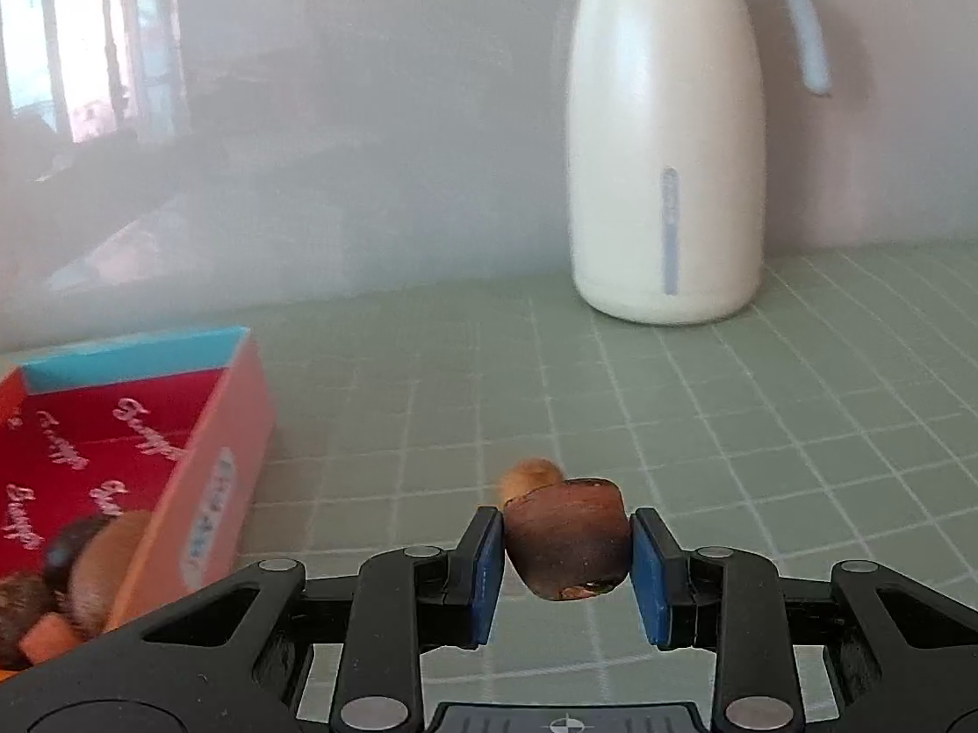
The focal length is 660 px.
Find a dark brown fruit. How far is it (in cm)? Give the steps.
Pixel: (565, 534)
Edge pixels: (555, 484), (581, 598)
Apparent size = sqrt((581 - 555)^2 + (598 - 484)^2) = 117 px
True size: about 2.5 cm
Distance from the camera = focal length * true size / apparent size = 660 * 2.5 / 117 = 14.1 cm
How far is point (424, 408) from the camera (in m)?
0.346
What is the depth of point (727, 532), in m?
0.251
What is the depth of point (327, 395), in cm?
36.4
